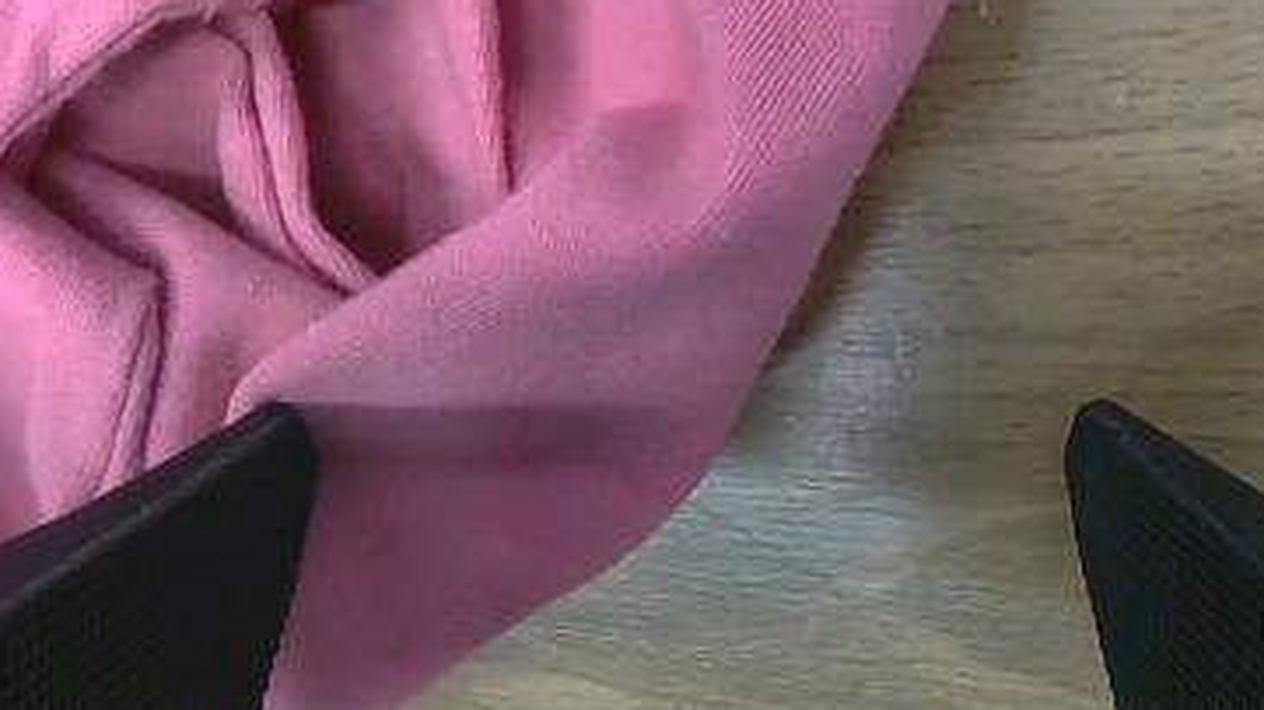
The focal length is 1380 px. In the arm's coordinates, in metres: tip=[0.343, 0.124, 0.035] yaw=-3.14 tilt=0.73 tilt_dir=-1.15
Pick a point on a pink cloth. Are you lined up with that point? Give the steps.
Pink cloth: pixel (169, 19)
Going straight down, the gripper lands at: (678, 437)
Offset right in the picture ≈ -0.047 m
Offset up in the picture ≈ 0.045 m
Picture right, in the arm's axes = (cos(yaw), sin(yaw)) = (cos(-3.14), sin(-3.14)) = (-1.000, -0.002)
Picture up, in the arm's axes = (-sin(yaw), cos(yaw)) = (0.002, -1.000)
Move = offset right × picture right + offset up × picture up = -0.047 × (-1.000, -0.002) + 0.045 × (0.002, -1.000) = (0.047, -0.045) m
Goal = tip + move = (0.343, 0.124) + (0.047, -0.045) = (0.390, 0.079) m
Distance to move = √(0.047² + (-0.045)²) = 0.065 m
Lined up (within 0.02 m)? 0.065 ≥ 0.02, so no
